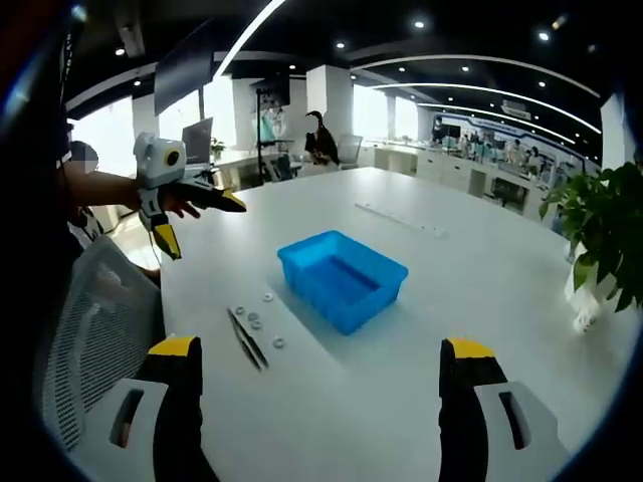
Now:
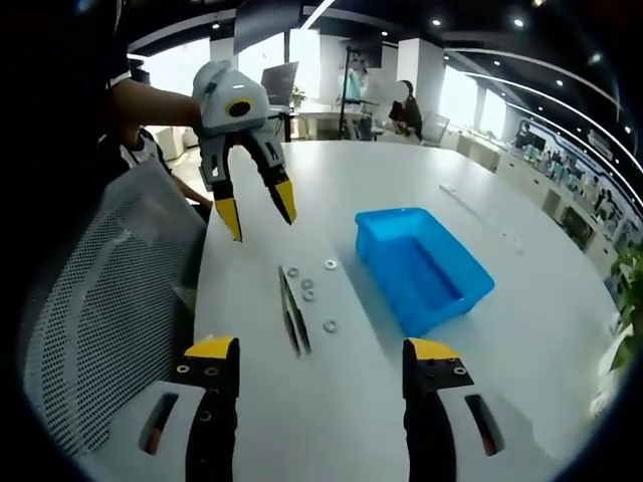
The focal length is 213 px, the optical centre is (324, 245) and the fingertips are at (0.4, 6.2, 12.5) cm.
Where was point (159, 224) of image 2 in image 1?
[121, 293]
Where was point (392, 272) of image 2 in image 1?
[317, 288]
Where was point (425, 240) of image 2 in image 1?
[343, 255]
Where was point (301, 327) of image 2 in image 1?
[256, 349]
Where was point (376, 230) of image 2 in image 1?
[297, 259]
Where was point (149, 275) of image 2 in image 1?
[124, 341]
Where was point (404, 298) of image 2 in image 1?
[331, 306]
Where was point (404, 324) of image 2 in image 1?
[337, 326]
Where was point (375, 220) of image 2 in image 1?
[295, 251]
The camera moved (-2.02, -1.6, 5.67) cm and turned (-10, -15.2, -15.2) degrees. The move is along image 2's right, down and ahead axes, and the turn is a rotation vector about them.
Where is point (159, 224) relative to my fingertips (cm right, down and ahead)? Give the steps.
Match in image 1: (121, 293)
Lens distortion: too large to triangulate
Depth by eye ≈ 22.6 cm
Right of the camera ≈ -22.6 cm
Down from the camera ≈ -2.8 cm
Offset = (right, down, depth) - fingertips = (-22.6, -2.8, 22.6) - (0.4, 6.2, 12.5) = (-23.0, -9.0, 10.1) cm
Between the fingers? no
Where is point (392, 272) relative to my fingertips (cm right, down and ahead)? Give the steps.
Match in image 1: (317, 288)
Lens distortion: too large to triangulate
Depth by eye ≈ 21.1 cm
Right of the camera ≈ 7.0 cm
Down from the camera ≈ 2.8 cm
Offset = (right, down, depth) - fingertips = (7.0, 2.8, 21.1) - (0.4, 6.2, 12.5) = (6.6, -3.4, 8.6) cm
Between the fingers? no
